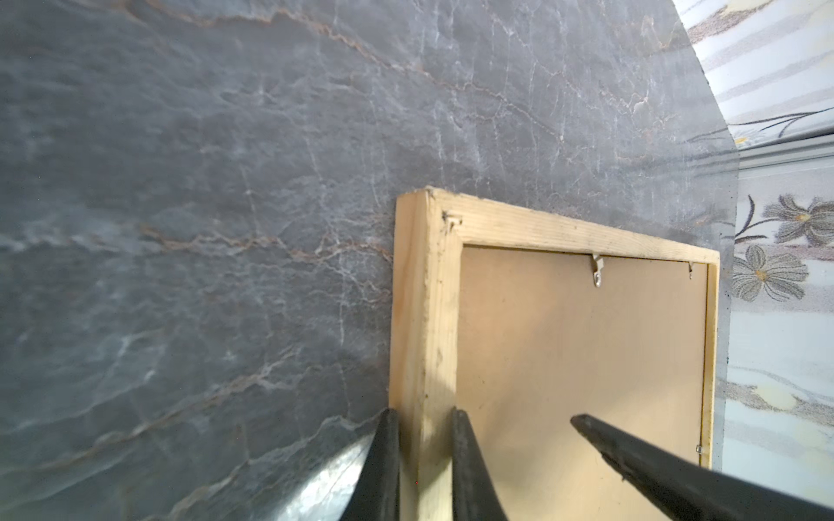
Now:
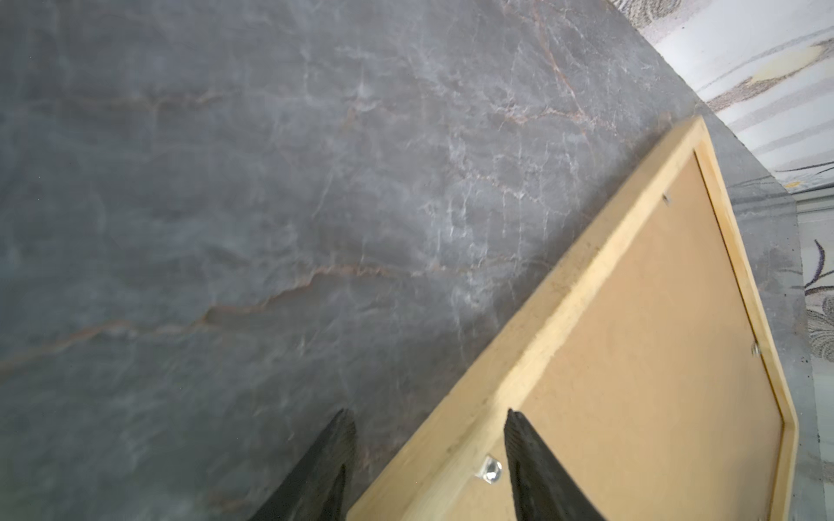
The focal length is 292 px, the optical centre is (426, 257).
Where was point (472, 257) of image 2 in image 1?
[457, 77]
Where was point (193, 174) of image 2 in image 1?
out of view
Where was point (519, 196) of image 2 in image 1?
[508, 33]
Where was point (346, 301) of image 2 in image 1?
[316, 66]
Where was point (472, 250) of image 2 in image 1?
[458, 69]
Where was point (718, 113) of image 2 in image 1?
[694, 46]
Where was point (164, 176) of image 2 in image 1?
out of view
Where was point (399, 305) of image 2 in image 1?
[378, 96]
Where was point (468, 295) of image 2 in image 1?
[451, 116]
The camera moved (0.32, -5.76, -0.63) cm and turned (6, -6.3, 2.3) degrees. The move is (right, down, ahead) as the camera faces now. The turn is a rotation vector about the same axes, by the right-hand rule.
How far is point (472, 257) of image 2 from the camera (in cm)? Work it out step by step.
Same point in image 1: (457, 77)
Lens distortion: small, but non-square pixels can throw off triangulation
Estimated depth ≈ 13.2 cm
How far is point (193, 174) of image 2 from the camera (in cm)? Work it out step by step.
Same point in image 1: out of view, so can't triangulate
Estimated depth ≈ 8.4 cm
